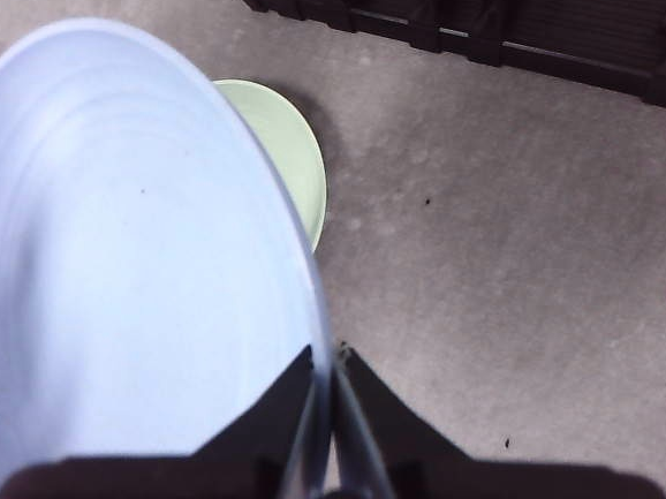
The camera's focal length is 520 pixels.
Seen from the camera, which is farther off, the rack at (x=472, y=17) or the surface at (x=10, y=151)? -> the rack at (x=472, y=17)
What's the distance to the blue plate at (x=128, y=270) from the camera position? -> 19.7 cm
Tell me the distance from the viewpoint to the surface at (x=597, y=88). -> 33.6 cm
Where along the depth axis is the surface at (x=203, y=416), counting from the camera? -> 18.1 cm
